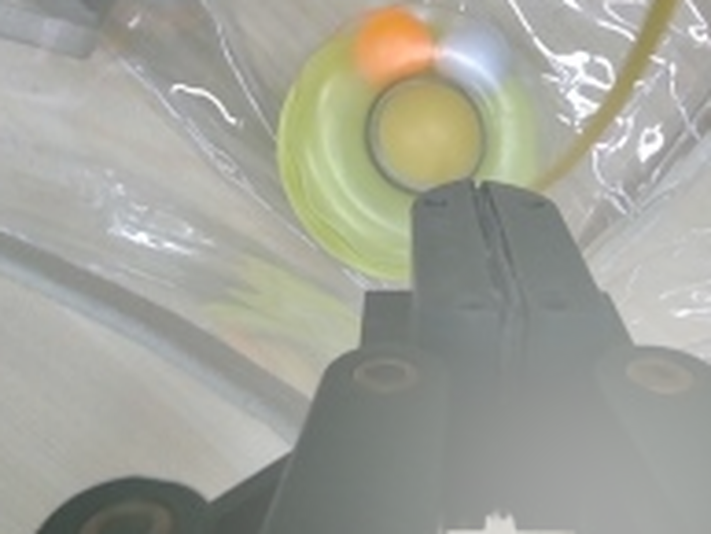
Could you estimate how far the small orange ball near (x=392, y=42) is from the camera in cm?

25.0 cm.

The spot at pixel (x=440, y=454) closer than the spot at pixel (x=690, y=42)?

Yes.

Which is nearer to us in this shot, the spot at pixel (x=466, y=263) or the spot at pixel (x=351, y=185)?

The spot at pixel (x=466, y=263).

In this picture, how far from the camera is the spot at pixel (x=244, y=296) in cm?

30.5 cm.

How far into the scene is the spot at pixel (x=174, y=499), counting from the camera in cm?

6.3 cm.

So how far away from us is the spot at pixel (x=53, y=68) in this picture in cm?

28.3 cm.

